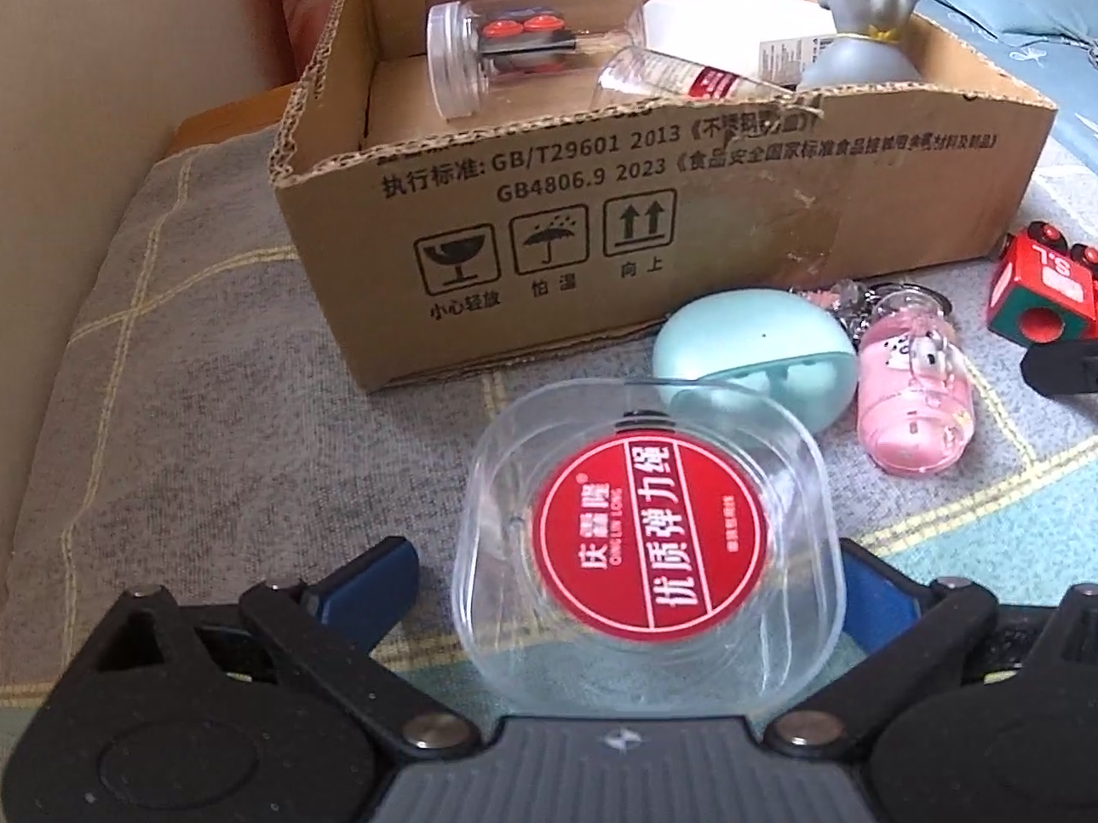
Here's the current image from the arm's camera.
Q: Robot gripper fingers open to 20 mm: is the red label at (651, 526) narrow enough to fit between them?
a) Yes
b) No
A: b)
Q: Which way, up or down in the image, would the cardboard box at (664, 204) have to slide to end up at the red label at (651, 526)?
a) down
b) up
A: a)
